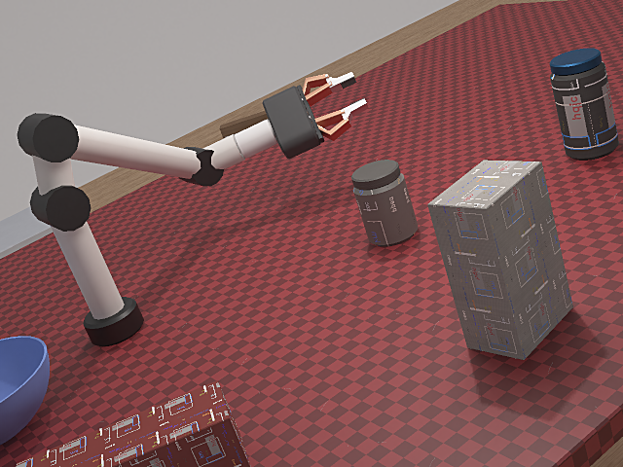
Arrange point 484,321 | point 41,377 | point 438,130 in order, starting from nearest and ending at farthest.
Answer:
point 484,321, point 41,377, point 438,130

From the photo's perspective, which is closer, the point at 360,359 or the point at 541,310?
the point at 541,310

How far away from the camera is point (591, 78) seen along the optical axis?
1.158 m

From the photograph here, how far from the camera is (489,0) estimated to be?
660.6 centimetres

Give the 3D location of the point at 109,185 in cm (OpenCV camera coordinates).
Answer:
(-120.8, -28.8, 526.1)

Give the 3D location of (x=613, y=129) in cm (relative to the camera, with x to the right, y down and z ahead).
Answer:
(41.2, -14.1, 119.8)

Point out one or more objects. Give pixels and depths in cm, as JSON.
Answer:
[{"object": "box", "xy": [502, 256], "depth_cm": 80.5}]

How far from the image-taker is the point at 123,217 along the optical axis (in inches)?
63.47

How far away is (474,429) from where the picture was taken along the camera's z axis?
2.547ft

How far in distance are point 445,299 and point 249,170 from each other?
0.716 metres

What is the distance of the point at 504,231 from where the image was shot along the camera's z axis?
80.4 centimetres

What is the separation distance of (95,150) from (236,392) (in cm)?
38.5

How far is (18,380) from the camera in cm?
109.1

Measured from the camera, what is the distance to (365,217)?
3.779ft

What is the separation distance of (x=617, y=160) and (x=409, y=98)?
0.611 metres

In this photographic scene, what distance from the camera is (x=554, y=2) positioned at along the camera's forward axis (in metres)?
2.067

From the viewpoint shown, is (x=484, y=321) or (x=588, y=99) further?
(x=588, y=99)

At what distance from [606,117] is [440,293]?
1.244 ft
